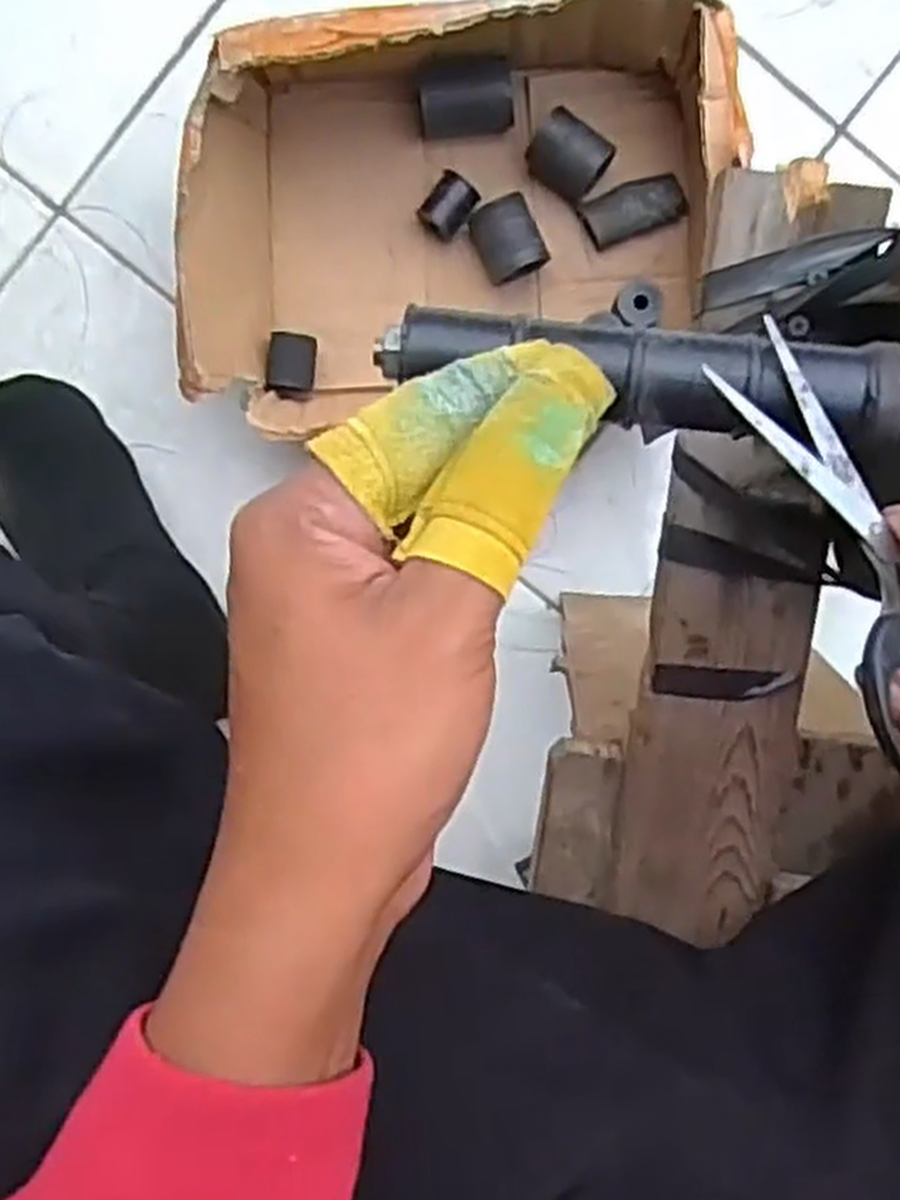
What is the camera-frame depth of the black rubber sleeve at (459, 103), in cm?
74.8
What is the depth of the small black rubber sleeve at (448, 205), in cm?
75.8
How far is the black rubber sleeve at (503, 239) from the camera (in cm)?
75.9
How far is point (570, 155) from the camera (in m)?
0.74
